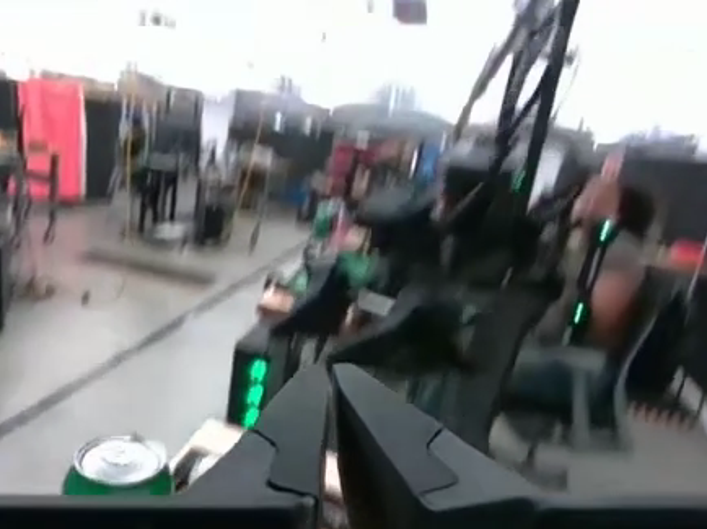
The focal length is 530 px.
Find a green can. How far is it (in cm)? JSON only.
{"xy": [119, 466], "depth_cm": 32.1}
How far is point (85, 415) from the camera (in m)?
2.541
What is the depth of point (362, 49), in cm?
514.1
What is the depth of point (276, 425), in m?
0.076
